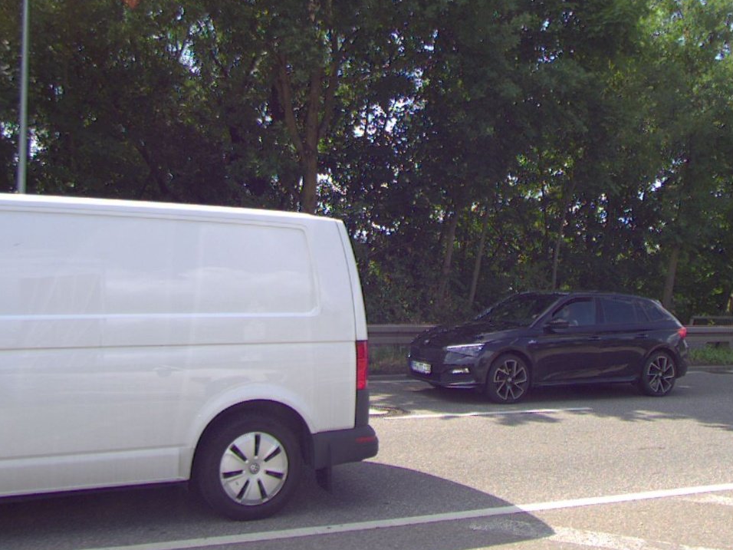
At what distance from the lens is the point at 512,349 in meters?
10.0

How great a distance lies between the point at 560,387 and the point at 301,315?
277 inches

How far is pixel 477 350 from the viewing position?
10.1 meters

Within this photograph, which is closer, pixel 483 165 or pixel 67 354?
pixel 67 354

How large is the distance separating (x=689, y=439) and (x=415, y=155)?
33.2ft

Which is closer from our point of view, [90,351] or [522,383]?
[90,351]

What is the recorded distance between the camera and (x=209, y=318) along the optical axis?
456cm

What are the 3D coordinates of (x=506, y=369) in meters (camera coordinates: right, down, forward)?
(1.81, 1.18, 9.87)

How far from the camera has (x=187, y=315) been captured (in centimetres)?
452

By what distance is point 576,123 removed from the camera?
14.2 meters

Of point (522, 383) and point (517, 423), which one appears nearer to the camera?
point (517, 423)

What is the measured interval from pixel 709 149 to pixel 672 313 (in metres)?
10.4

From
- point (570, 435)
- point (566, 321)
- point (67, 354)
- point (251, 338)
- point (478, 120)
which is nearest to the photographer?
point (67, 354)

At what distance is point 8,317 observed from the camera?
405 cm

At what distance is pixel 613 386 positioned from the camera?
11.3 m

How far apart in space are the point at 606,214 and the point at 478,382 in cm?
1396

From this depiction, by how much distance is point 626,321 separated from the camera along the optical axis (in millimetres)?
10883

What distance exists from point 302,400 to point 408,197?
40.5 feet

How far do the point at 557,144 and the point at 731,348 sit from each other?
344 inches

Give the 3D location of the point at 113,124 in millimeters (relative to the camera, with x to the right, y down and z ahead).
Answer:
(-5520, -3144, 16265)

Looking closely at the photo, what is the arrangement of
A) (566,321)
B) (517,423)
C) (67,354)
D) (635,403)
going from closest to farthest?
(67,354) < (517,423) < (635,403) < (566,321)

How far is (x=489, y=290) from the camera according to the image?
19820mm

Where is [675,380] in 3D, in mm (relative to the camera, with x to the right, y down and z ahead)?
(4520, 1496, 11226)
